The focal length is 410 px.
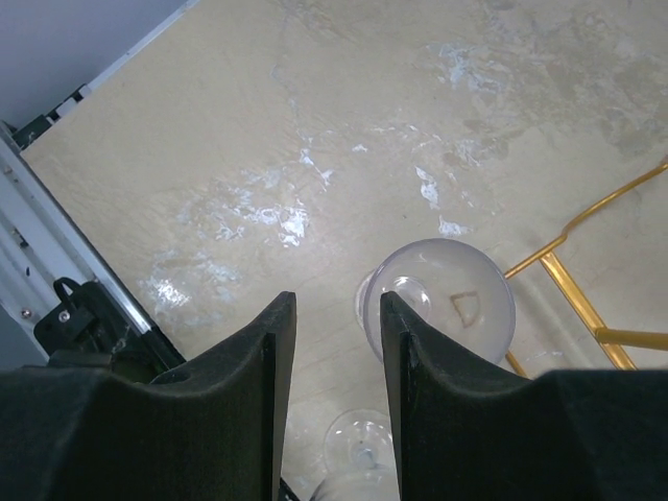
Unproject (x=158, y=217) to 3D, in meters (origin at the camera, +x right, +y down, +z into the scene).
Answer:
(-0.166, -0.035, 0.371)

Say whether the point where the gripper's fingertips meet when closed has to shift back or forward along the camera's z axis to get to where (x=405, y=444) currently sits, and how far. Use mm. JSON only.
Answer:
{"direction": "back", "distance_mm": 56}

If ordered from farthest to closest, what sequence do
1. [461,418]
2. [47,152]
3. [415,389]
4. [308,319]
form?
[47,152] → [308,319] → [415,389] → [461,418]

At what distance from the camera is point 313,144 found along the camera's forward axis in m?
0.371

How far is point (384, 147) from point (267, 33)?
15.8 cm

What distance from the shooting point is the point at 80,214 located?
0.375m

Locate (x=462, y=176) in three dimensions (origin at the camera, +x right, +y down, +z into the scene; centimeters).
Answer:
(10.7, -7.0, 36.0)

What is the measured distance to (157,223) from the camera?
0.371 metres

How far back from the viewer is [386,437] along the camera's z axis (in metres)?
0.340

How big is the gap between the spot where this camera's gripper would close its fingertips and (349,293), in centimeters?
20.6

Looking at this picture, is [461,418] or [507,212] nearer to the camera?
[461,418]

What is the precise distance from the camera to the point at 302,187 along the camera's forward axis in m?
0.367

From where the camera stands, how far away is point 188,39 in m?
0.390

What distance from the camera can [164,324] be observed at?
360 mm

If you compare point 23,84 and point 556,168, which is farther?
point 23,84

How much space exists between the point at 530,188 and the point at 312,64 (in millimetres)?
227

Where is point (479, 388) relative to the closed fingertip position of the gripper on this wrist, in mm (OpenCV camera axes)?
(23, 5, -86)

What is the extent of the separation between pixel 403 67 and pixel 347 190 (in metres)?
0.127

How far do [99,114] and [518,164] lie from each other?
1.281 feet

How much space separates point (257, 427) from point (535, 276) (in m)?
0.324

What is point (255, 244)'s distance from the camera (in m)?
0.364

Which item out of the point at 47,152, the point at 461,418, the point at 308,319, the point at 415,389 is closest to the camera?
the point at 461,418

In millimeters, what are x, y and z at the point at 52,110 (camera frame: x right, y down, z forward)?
(-292, -148, 409)

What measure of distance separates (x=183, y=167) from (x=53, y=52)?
167 mm

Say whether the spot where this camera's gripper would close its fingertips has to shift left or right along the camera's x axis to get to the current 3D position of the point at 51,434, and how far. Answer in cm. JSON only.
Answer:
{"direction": "left", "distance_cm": 2.1}

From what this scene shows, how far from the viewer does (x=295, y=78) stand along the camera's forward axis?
379 millimetres

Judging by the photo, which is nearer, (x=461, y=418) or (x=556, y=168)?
(x=461, y=418)
